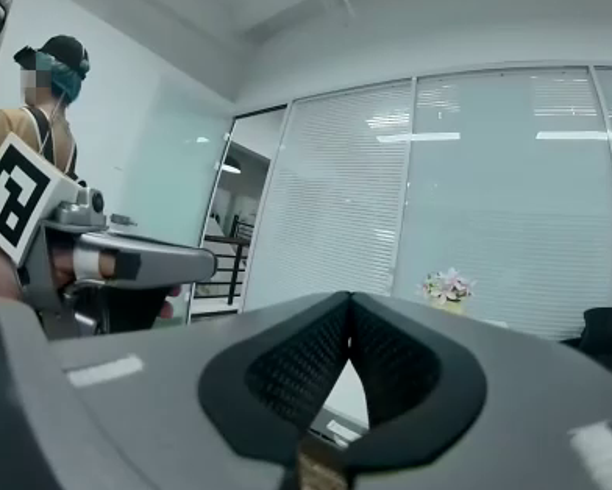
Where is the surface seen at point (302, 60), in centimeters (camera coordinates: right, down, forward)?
(-10.3, -174.2, 181.9)

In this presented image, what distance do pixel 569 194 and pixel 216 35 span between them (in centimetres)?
343.5

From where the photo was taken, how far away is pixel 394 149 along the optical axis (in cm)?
122.7

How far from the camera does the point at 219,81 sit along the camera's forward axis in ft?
7.453

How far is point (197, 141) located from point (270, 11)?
5.370 ft

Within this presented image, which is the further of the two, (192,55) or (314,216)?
(192,55)

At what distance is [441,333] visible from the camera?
0.242ft

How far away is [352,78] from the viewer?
1.444 m

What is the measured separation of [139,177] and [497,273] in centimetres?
277.9

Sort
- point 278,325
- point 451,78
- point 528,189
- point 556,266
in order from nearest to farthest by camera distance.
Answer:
point 278,325, point 556,266, point 528,189, point 451,78

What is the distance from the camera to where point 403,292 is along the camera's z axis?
1154 millimetres

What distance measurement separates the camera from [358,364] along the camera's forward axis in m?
0.107

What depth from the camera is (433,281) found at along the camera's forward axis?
712 millimetres

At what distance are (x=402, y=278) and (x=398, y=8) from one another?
6.862ft

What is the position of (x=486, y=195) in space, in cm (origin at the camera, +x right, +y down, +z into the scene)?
(84.9, -19.2, 90.4)

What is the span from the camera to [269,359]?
2.89 inches

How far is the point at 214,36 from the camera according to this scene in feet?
6.574

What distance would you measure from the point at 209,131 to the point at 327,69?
1458 mm

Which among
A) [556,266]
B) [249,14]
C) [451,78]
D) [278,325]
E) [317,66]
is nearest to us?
[278,325]

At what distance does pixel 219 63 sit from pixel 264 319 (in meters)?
3.136

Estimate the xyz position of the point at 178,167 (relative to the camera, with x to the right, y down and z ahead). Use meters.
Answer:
(-1.323, -0.717, 2.239)
